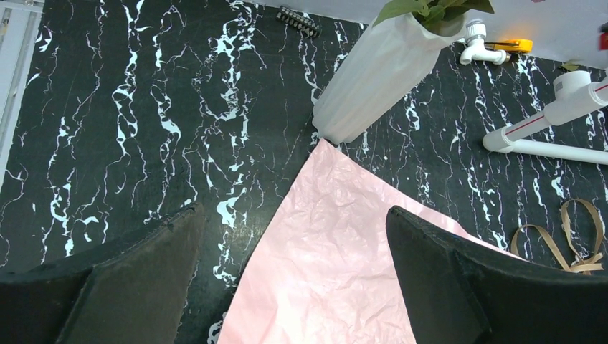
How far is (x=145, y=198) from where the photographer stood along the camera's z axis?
391 millimetres

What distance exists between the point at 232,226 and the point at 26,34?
37.7 centimetres

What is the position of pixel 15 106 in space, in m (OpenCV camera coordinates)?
(-0.352, -0.085, 0.380)

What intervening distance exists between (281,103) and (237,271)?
0.823 feet

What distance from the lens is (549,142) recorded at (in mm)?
604

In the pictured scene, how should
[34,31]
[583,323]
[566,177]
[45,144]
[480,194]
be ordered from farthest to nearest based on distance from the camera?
[566,177]
[480,194]
[34,31]
[45,144]
[583,323]

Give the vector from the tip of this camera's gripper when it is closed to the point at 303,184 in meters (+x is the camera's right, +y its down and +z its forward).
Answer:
(0.010, -0.004, 0.297)

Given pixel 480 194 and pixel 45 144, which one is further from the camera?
pixel 480 194

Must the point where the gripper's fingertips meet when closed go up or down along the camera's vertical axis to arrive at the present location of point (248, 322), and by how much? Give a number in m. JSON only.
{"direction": "down", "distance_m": 0.156}

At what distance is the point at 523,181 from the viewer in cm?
55.9

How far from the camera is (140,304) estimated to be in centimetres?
9.1

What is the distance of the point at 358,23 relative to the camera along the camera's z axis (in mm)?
559

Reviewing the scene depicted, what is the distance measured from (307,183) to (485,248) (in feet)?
1.180

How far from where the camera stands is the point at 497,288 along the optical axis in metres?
0.067

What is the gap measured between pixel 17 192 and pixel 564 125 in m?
0.924

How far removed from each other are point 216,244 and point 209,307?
0.076 metres

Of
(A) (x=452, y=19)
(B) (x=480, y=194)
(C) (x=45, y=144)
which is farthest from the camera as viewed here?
(B) (x=480, y=194)

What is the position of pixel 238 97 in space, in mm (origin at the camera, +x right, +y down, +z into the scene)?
(-89, -115, 460)

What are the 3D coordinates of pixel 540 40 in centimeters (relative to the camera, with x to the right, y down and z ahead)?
(50.1, -27.9, 63.3)

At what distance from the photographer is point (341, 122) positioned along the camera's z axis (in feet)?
1.358

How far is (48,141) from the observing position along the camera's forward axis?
379 mm

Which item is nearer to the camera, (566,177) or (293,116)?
(293,116)

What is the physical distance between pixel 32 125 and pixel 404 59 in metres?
0.440

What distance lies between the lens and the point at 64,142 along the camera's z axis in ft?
1.258

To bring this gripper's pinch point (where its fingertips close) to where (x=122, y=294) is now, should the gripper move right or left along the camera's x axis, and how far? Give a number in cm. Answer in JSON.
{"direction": "left", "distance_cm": 4.5}

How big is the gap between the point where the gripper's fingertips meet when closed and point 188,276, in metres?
0.055

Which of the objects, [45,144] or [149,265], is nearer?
[149,265]
